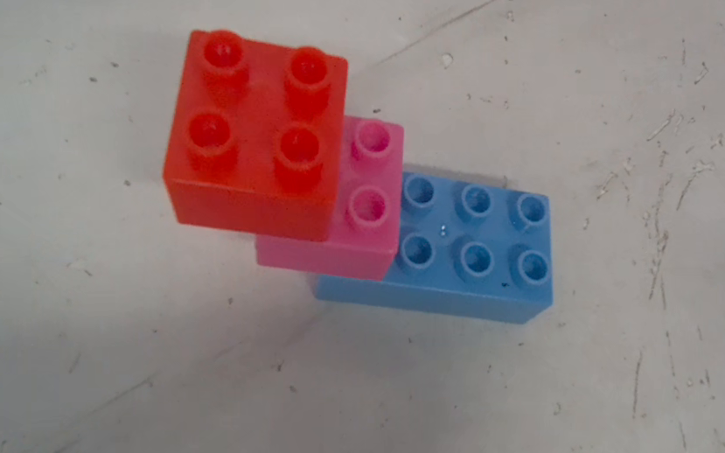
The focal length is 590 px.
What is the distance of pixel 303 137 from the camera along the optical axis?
113 mm

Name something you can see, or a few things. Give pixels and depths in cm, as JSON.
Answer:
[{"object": "pink brick", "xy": [370, 194], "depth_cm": 13.2}, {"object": "red brick", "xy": [255, 127], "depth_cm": 11.7}, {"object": "light-blue brick", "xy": [477, 250], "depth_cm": 15.5}]

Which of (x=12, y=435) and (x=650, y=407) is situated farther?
(x=650, y=407)

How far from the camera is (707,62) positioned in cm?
22.6

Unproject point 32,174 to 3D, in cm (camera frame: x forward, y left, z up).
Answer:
(16.6, 8.7, 1.2)

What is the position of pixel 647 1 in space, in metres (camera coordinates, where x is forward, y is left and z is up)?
(0.233, -0.114, 0.083)

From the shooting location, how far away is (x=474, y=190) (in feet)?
0.523

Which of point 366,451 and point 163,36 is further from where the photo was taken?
point 163,36

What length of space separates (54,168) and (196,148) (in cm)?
8.1

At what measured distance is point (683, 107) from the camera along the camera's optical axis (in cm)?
21.6

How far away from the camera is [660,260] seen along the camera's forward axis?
189 mm

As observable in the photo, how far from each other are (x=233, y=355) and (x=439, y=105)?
0.100m

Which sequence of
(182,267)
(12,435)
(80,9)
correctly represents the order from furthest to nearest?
(80,9) → (182,267) → (12,435)

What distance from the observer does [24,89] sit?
175 mm

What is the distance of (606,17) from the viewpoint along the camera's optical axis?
22.5 cm

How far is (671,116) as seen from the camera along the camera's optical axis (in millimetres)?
213

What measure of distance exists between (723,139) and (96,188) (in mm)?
213

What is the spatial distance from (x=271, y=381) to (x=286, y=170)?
67 mm
